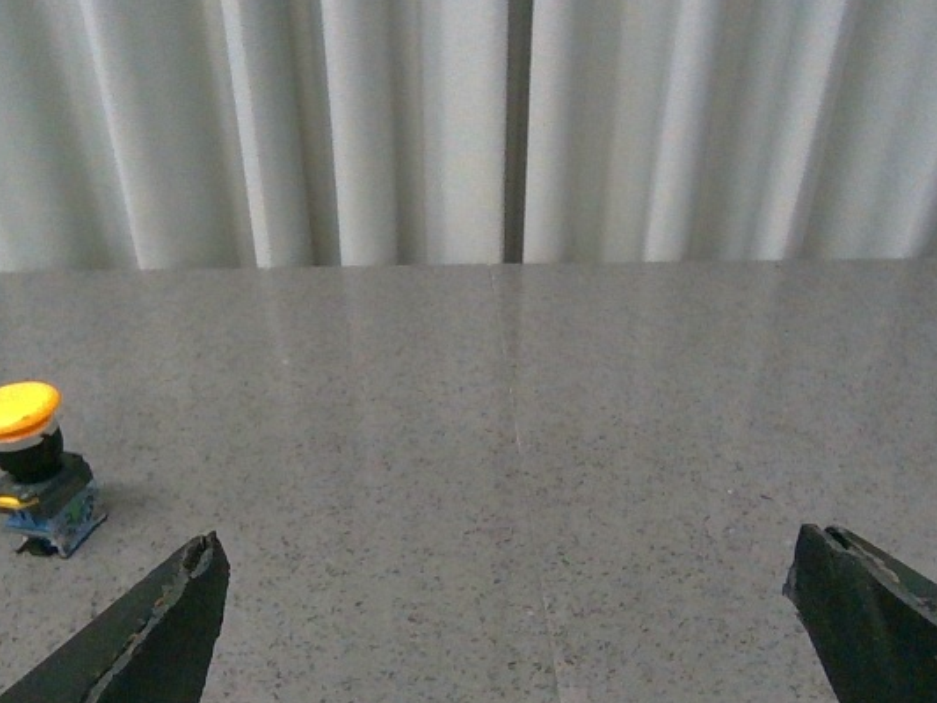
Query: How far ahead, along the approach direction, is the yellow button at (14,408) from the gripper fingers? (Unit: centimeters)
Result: I'd say 18.0 cm.
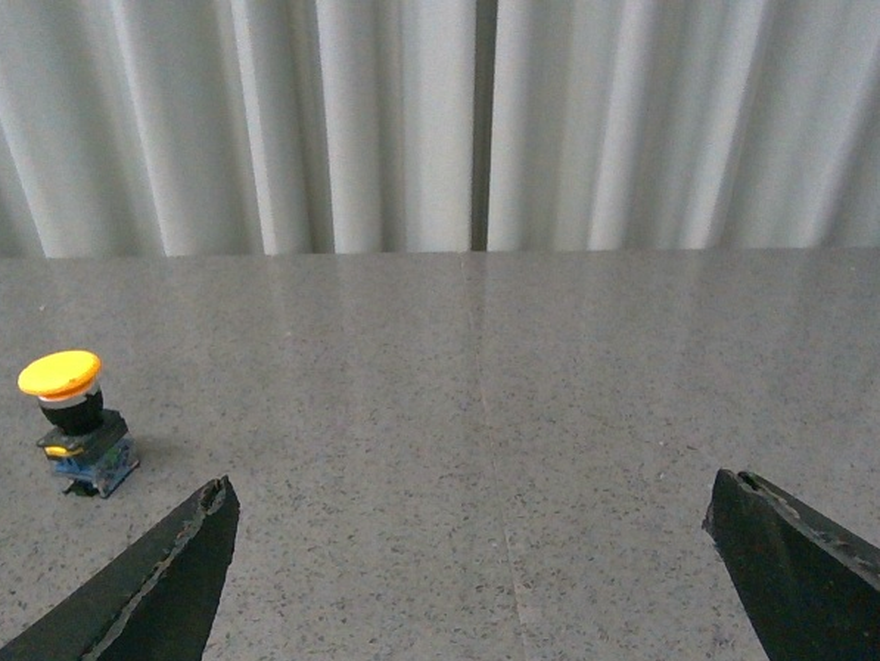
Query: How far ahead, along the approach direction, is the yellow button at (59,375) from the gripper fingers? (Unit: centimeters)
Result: I'd say 17.7 cm.
